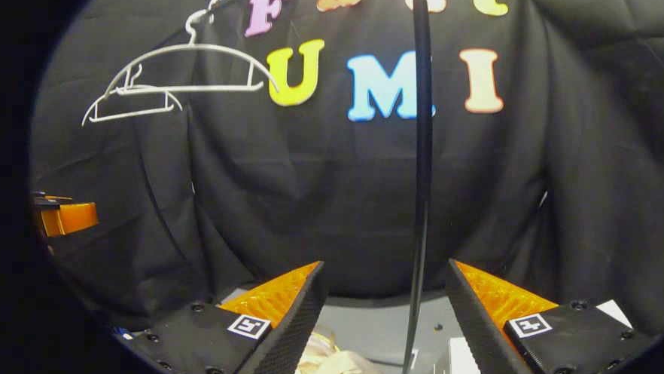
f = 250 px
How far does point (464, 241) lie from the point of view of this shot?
101.9 cm.
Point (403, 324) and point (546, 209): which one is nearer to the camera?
Point (546, 209).
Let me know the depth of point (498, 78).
70.8 cm.
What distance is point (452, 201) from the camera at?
94.6 cm.
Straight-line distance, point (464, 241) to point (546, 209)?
44.4 cm.
